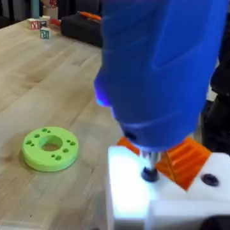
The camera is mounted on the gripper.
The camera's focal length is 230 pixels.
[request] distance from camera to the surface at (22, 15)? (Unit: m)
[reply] about 2.723 m
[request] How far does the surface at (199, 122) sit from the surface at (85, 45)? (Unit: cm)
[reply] about 47.4 cm
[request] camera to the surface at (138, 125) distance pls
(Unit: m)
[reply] about 0.102 m
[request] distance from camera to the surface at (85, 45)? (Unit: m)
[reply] about 0.803 m
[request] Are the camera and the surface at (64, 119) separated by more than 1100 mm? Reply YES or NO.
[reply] NO
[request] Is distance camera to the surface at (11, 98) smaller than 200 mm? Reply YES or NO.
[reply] NO
